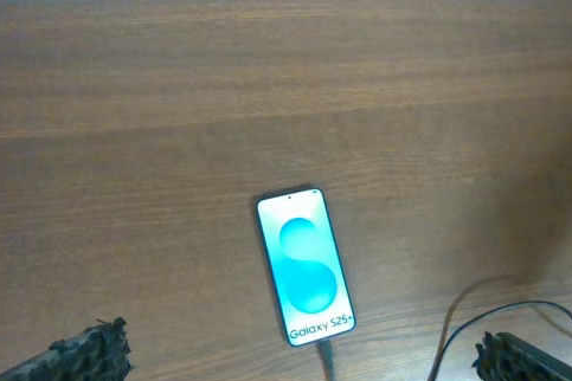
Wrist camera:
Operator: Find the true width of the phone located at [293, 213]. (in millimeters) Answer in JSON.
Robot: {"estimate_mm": 75}
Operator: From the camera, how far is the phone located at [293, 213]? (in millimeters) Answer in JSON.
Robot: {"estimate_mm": 413}
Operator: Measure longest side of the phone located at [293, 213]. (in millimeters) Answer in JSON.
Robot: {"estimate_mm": 158}
